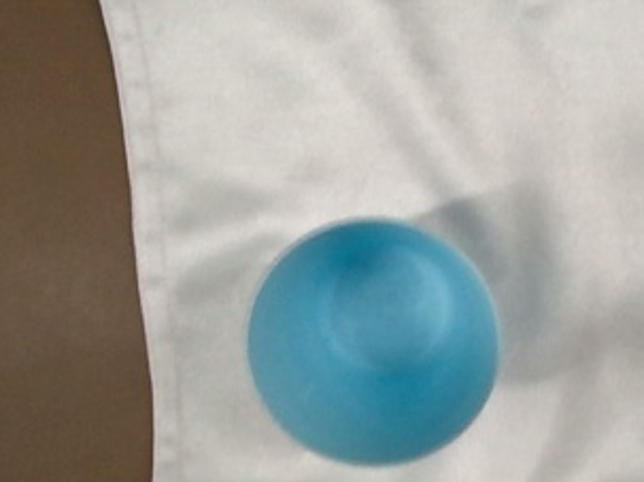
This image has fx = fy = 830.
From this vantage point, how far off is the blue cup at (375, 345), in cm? approximately 25.4 centimeters
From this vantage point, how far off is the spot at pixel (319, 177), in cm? approximately 32.9 centimeters
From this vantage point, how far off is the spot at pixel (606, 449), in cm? approximately 31.2 centimeters
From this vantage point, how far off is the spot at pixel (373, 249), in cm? approximately 26.1 centimeters
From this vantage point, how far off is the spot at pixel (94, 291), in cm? approximately 34.5 centimeters
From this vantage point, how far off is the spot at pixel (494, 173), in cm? approximately 31.9 centimeters
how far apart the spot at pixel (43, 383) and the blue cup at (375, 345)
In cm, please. approximately 16.1 centimeters
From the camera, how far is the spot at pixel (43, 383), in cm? approximately 34.9 centimeters
